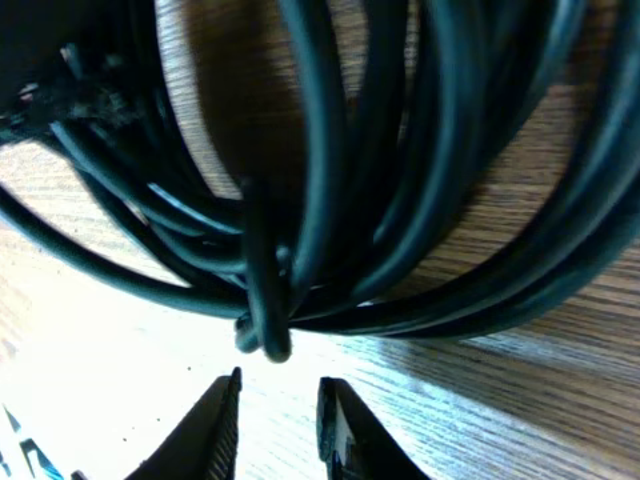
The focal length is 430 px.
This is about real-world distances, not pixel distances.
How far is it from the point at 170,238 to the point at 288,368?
0.173 feet

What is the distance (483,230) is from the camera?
0.077 m

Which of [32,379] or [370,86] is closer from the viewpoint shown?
[370,86]

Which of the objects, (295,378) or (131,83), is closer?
(131,83)

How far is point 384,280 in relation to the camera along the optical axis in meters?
0.083

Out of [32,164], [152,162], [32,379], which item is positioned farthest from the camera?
[32,379]

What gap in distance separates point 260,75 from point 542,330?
0.247ft

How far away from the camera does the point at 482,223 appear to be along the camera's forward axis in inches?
3.03

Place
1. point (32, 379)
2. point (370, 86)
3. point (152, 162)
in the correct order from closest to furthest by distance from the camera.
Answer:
point (370, 86)
point (152, 162)
point (32, 379)

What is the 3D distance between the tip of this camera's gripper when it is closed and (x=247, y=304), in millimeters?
22

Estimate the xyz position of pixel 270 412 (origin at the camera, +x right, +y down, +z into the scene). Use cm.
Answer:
(-1.7, 5.6, 14.0)

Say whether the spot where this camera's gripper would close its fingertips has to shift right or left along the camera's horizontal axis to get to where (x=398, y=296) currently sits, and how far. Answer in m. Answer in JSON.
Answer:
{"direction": "right", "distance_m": 0.024}

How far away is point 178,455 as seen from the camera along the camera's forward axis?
0.059 metres

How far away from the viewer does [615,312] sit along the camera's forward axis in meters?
0.069

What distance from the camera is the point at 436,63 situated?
0.218ft

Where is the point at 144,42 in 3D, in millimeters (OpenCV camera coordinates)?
(-40, -45, 94)

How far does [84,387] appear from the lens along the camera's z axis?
27.5 centimetres

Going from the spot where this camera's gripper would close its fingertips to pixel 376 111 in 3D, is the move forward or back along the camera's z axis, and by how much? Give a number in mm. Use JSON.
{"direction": "back", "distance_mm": 21}

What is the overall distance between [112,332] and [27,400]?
0.350m

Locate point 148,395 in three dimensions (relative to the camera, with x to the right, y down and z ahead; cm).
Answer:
(-8.4, 7.6, 20.4)

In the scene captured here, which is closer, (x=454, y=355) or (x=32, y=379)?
(x=454, y=355)

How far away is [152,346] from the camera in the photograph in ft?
0.595

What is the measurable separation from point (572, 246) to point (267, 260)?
50mm

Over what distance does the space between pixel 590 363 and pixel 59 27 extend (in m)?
0.097

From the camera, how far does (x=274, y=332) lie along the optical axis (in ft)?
0.265

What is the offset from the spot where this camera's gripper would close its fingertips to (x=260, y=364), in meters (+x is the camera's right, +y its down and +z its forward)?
(-0.010, 0.004, 0.040)

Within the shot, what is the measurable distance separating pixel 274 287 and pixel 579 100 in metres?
0.056
